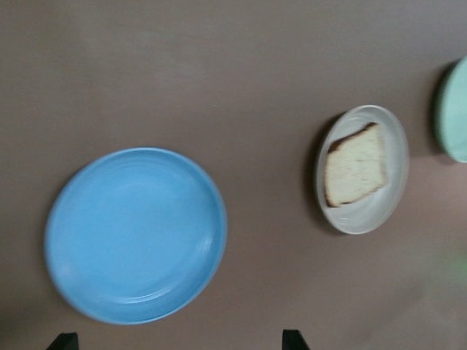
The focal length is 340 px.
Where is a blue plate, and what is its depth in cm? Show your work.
Position in the image: (135, 235)
Opposite edges: (45, 236), (225, 236)
Size in pixels = 225 - 45 = 180 px
Physical size ≈ 20.4 cm
Depth = focal length · physical size / size in pixels = 340 · 20.4 / 180 = 38.5 cm
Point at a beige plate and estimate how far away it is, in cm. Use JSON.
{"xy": [378, 209], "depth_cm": 56.9}
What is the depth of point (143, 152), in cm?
36.8
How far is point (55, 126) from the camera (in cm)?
33.8
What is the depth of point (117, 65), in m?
0.356
